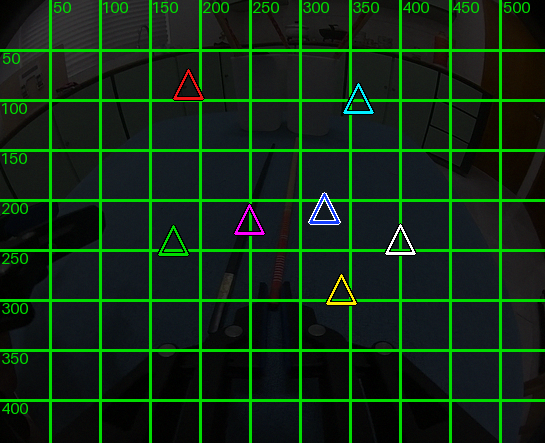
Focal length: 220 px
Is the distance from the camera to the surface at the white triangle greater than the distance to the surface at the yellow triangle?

Yep

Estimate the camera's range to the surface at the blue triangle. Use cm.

Roughly 17.9 cm

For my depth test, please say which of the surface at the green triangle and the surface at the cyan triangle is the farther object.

The surface at the cyan triangle

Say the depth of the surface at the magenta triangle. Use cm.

Roughly 17.0 cm

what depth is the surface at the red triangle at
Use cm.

Roughly 130.4 cm

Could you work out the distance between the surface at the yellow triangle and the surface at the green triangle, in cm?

Roughly 12.8 cm

